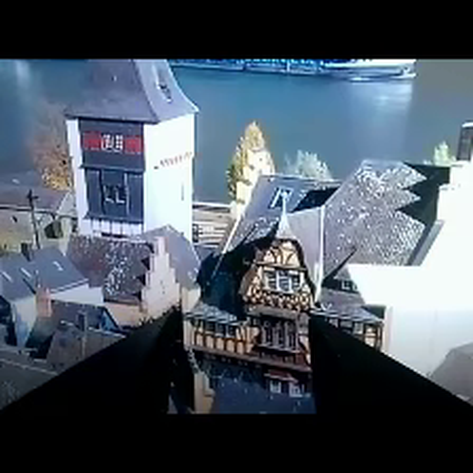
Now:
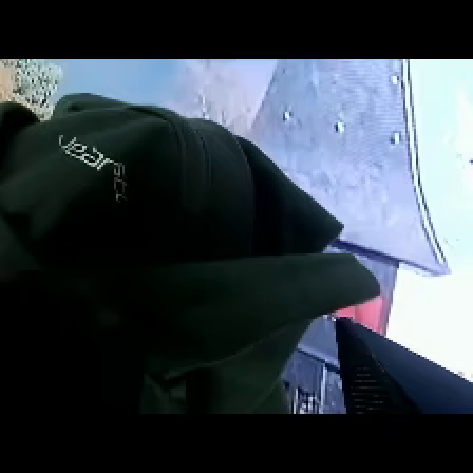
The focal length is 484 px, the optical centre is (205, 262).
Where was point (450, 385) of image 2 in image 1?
on the gripper
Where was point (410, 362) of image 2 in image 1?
on the gripper
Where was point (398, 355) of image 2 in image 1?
on the gripper
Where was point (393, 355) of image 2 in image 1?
on the gripper
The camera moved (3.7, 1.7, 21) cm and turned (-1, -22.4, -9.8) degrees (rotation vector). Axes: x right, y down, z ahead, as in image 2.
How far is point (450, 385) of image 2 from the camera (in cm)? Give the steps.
Same point in image 1: it moves with the camera, so can't triangulate
Estimated depth: about 11.7 cm
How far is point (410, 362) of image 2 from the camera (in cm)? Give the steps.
Same point in image 1: it moves with the camera, so can't triangulate
Estimated depth: about 13.2 cm
